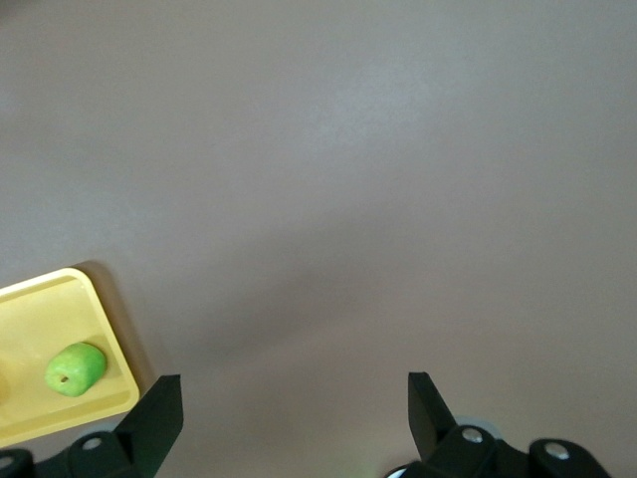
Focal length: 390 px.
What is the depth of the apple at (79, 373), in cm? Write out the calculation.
Actual size ~ 7.2 cm
Edge pixels: (60, 353), (92, 386)
Size in the image = sqrt((92 - 60)**2 + (386 - 353)**2) = 46 px
Distance = focal length * actual size / size in the image = 390 * 7.2 / 46 = 61.0 cm
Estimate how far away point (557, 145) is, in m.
0.57
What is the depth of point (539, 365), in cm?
64.8
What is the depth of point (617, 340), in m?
0.63
